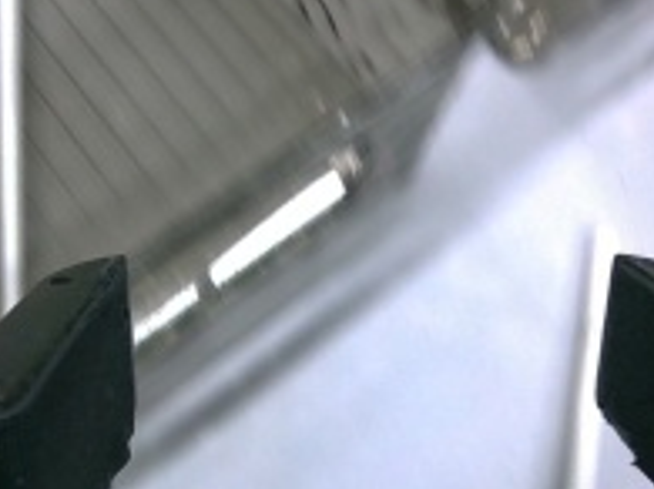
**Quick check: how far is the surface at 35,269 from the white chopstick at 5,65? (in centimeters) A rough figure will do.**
7

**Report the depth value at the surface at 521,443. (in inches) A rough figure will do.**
8

